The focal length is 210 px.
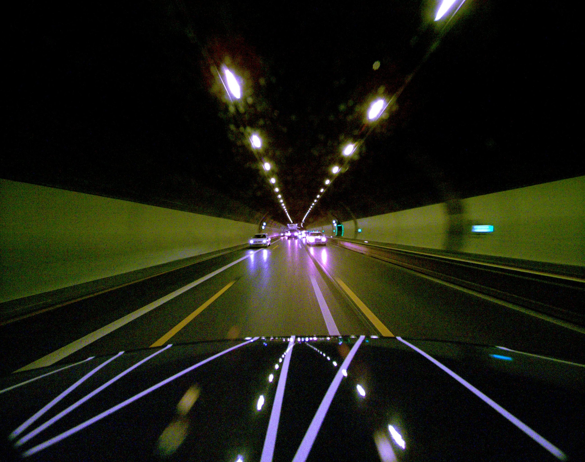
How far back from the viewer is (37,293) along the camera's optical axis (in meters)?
5.59

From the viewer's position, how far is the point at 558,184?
725 centimetres

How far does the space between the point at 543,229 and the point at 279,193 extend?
26455mm

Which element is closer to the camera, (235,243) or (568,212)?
(568,212)

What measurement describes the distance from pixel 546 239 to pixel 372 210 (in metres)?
16.3

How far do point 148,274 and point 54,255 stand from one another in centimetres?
285

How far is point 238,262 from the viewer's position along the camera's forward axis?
1151 cm

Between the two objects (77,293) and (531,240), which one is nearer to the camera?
(77,293)

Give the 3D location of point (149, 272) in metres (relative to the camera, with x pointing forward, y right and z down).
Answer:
(8.98, -6.31, 1.72)

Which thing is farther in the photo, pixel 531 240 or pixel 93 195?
pixel 531 240

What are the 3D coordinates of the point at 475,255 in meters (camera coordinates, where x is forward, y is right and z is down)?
(10.25, 9.08, 1.13)

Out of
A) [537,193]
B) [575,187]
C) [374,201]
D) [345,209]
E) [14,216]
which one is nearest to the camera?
[14,216]

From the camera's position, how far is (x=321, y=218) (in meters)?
62.8

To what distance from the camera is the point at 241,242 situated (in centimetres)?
2686

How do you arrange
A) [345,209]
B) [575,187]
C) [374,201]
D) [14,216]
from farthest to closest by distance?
[345,209]
[374,201]
[575,187]
[14,216]

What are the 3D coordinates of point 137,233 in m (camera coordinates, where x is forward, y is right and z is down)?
(9.46, -7.18, 0.01)

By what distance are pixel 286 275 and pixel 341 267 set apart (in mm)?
2523

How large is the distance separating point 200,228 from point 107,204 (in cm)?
801

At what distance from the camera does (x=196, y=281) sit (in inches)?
289

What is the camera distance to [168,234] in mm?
11785

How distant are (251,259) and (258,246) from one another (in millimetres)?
7791

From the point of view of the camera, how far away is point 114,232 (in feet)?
27.0

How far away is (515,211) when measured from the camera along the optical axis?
8.88 meters
